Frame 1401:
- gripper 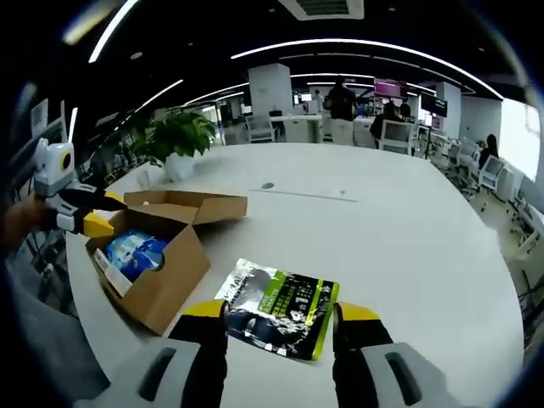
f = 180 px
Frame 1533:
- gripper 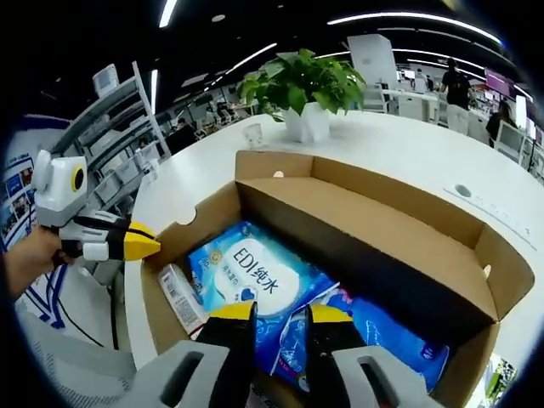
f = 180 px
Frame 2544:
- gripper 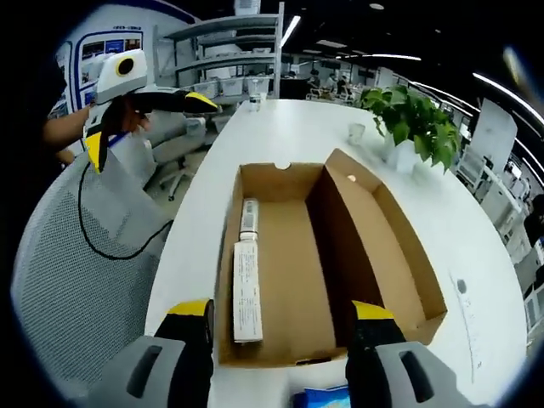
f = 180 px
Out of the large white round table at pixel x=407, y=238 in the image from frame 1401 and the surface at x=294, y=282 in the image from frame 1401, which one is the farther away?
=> large white round table at pixel x=407, y=238 in the image from frame 1401
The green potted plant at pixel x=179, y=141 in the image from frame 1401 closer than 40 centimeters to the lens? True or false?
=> false
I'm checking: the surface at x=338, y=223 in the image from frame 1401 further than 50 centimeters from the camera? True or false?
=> false
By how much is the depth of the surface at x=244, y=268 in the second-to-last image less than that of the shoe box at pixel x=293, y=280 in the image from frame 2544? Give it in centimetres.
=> 6.0
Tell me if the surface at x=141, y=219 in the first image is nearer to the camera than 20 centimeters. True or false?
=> false
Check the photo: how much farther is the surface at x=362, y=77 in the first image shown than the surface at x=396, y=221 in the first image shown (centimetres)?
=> 375.1
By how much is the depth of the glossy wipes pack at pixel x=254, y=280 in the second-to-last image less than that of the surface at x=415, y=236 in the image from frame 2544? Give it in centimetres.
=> 8.2
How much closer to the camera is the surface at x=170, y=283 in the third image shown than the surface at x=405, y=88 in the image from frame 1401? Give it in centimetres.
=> 165.5
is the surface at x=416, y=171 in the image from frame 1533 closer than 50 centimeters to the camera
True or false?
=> true
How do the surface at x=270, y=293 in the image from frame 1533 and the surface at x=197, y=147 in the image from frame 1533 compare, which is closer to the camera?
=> surface at x=270, y=293 in the image from frame 1533
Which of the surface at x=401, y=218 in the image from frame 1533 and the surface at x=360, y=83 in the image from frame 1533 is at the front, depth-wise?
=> surface at x=401, y=218 in the image from frame 1533
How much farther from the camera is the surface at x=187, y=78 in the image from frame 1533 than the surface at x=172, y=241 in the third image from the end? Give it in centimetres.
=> 343.4
